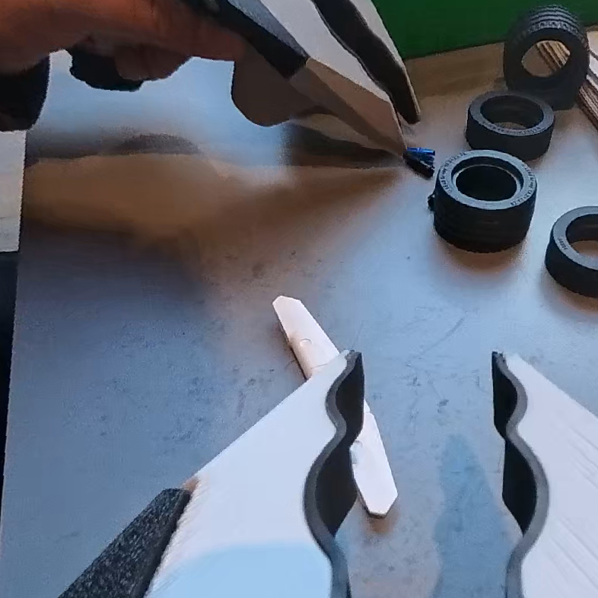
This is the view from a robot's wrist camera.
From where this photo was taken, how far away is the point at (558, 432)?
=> roughly 10 cm
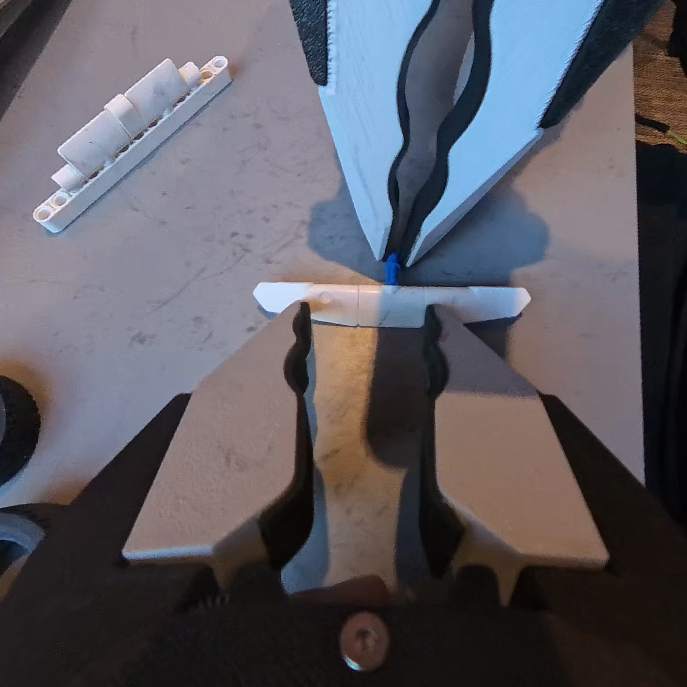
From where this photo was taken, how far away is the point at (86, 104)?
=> roughly 19 cm
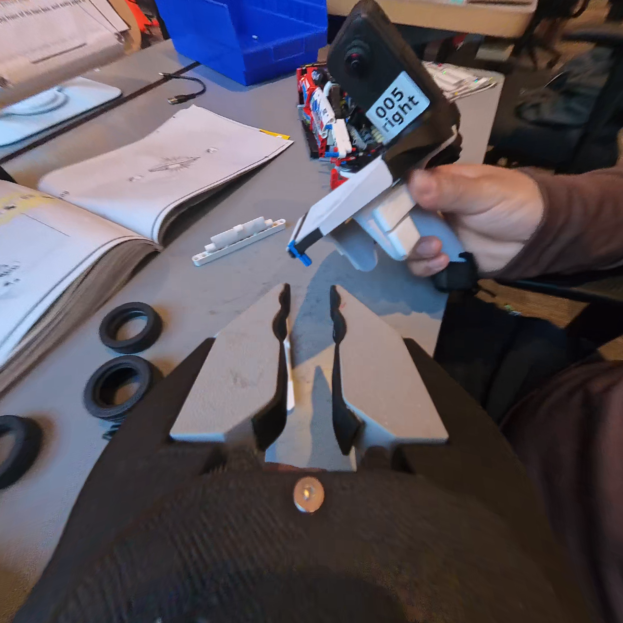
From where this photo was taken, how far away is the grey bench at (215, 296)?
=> roughly 24 cm
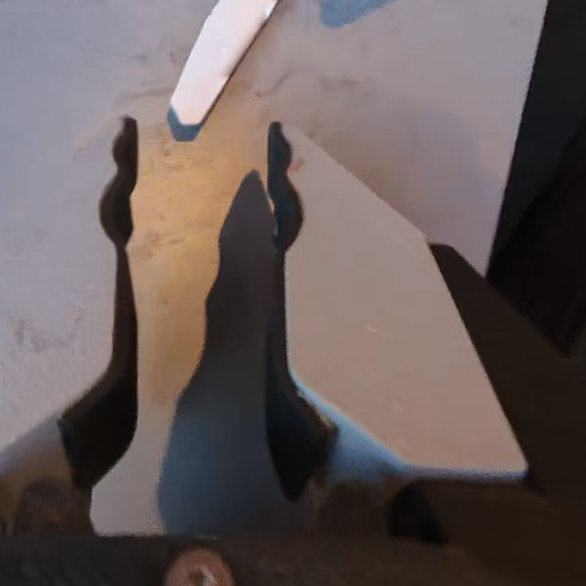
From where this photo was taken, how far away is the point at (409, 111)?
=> roughly 18 cm
